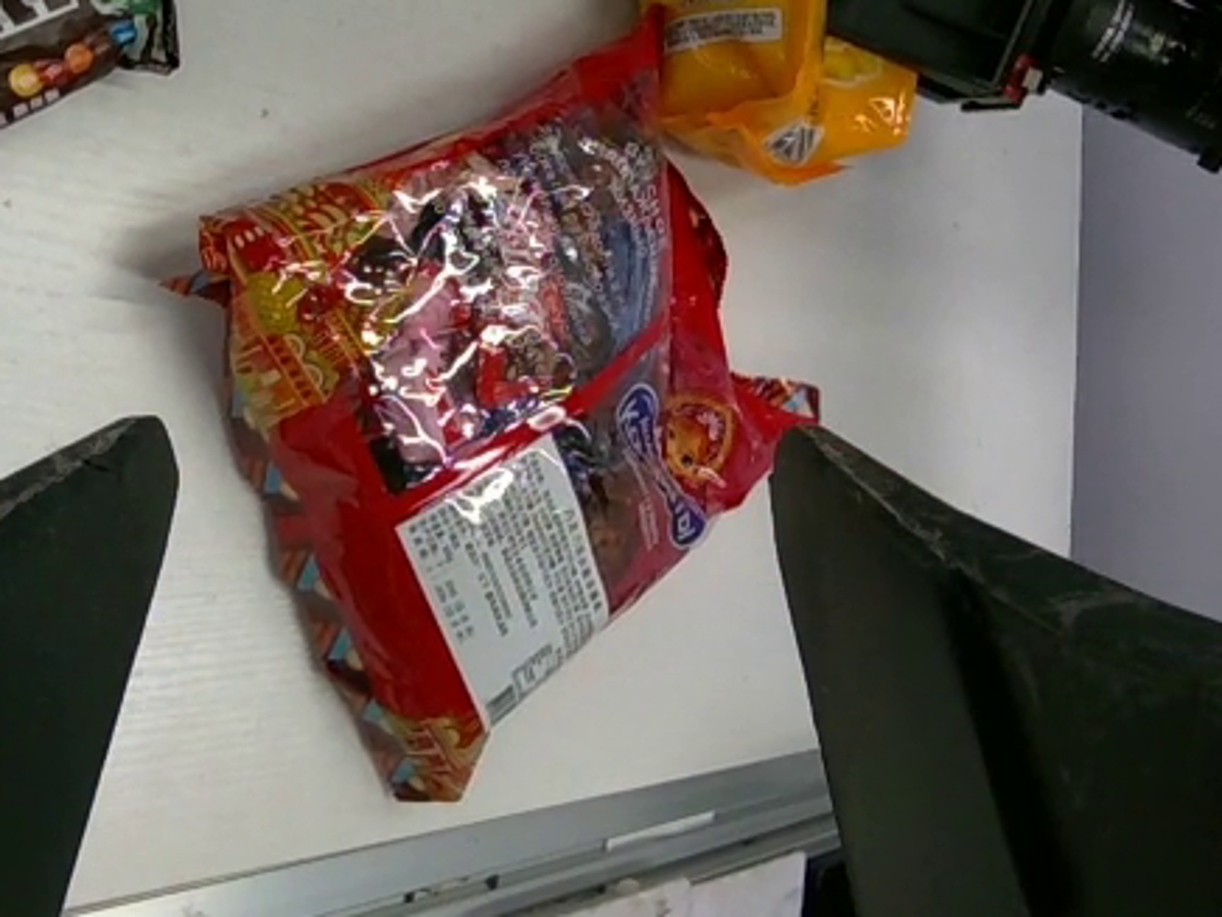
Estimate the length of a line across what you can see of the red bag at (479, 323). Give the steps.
True size ≈ 17.4 cm
Edges: (405, 155), (608, 617)
Size in the image = √((608 - 405)² + (617 - 155)²) = 505 px
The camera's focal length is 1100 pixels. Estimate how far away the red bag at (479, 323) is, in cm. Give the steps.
Depth = focal length · true size / size in the image = 1100 · 17.4 / 505 = 37.9 cm
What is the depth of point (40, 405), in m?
0.311
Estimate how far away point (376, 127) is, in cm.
38.9
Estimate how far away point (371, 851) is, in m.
0.383
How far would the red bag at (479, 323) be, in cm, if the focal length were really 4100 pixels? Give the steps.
Depth = focal length · true size / size in the image = 4100 · 17.4 / 505 = 141.3 cm
